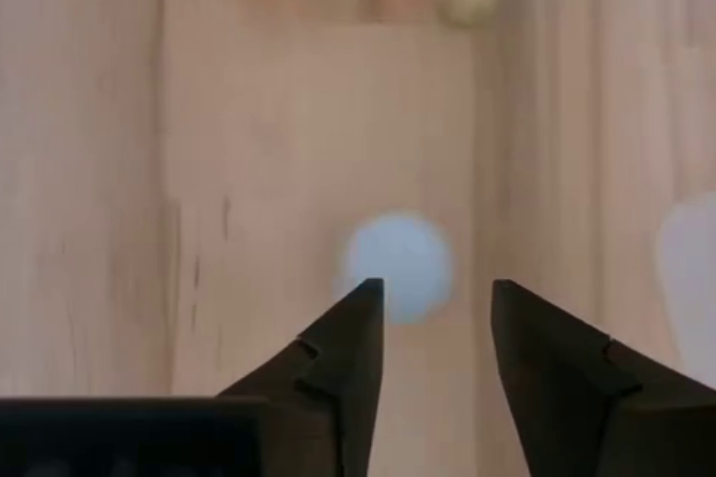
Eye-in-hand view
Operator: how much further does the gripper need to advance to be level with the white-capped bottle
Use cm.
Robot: Approximately 6.3 cm.
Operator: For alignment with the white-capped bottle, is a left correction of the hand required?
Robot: Yes.
